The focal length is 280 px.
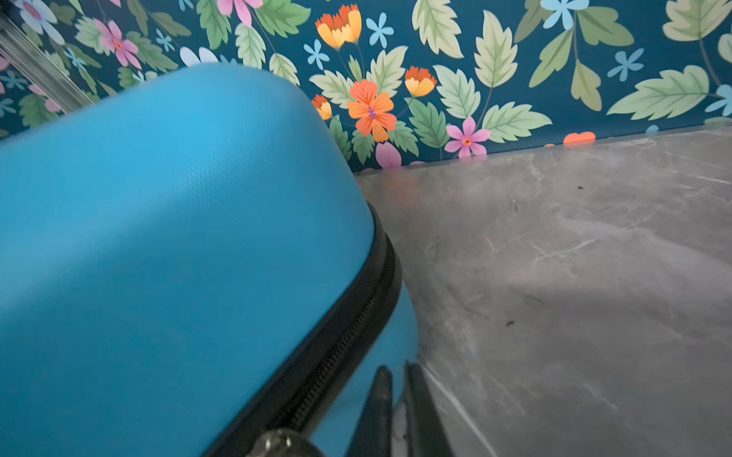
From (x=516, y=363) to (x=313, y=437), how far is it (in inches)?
5.30

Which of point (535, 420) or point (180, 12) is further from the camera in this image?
point (180, 12)

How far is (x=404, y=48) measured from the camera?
1.041ft

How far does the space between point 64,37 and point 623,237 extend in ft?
2.70

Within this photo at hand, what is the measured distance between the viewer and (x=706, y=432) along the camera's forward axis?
0.13 m

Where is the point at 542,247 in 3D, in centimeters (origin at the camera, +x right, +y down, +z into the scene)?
(15.2, 1.5, 22.8)

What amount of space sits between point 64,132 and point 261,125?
0.07 meters

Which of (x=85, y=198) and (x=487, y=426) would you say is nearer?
(x=85, y=198)

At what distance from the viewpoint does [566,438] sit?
0.15m

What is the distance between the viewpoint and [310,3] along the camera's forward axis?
0.33 meters

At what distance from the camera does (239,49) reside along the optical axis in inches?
15.98

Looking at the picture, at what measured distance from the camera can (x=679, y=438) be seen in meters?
0.13

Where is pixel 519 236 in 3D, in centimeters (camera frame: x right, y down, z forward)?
(14.1, 0.7, 24.4)

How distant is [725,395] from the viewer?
129 millimetres

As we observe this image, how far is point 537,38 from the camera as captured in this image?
260 mm

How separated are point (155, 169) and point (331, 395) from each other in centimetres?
11.0

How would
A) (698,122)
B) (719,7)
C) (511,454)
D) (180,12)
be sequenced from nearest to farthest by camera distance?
(511,454) → (719,7) → (698,122) → (180,12)

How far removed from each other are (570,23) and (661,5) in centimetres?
6.7

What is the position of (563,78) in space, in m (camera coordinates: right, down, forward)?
(0.209, -0.149, 0.271)

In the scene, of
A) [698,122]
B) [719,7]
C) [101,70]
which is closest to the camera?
[719,7]

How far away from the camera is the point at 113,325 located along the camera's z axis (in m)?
0.09

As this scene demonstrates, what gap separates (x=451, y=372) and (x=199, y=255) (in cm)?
17.5

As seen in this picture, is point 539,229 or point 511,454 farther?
point 539,229
